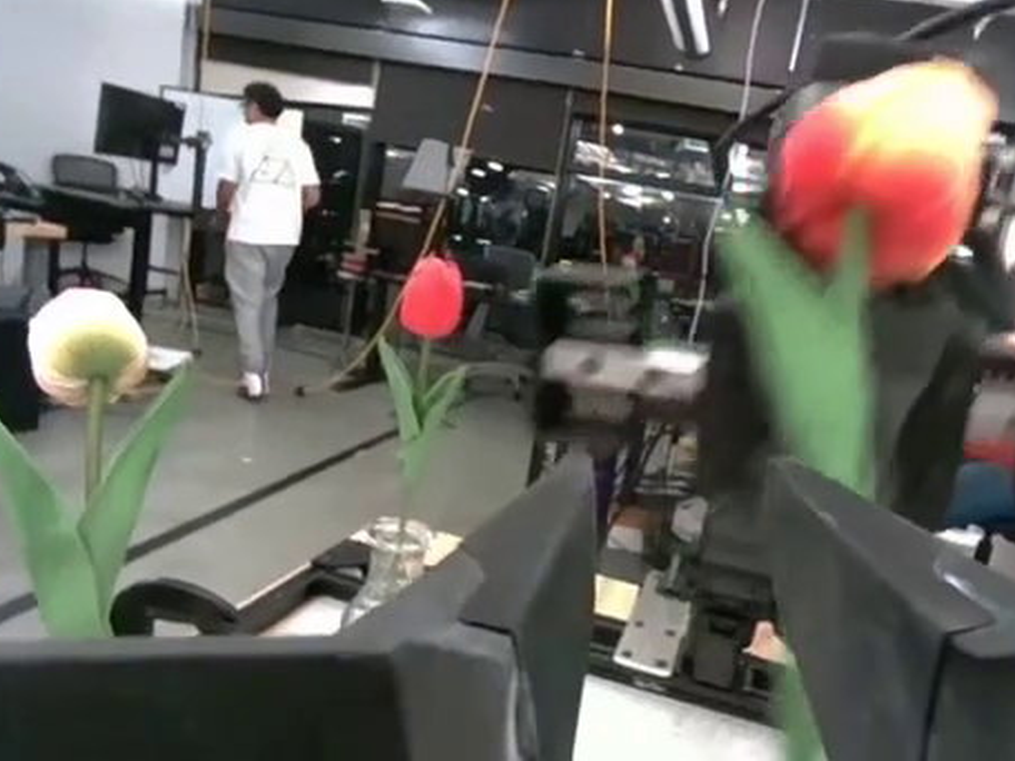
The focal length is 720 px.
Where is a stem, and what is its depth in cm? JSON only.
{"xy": [96, 383], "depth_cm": 24.6}
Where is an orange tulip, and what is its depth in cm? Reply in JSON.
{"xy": [882, 150], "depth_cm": 13.1}
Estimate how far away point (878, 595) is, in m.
0.069
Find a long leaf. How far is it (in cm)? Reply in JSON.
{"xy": [45, 528], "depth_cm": 23.1}
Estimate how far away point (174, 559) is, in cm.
226.2
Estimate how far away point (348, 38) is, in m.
4.799
